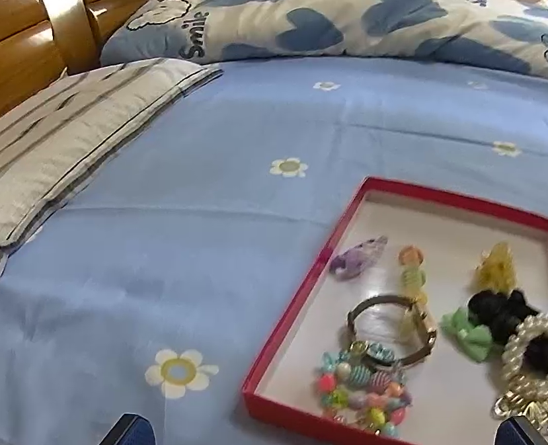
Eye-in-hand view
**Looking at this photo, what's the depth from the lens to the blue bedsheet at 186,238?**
approximately 40.0 cm

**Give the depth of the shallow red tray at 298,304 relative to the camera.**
approximately 28.7 cm

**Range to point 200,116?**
approximately 66.8 cm

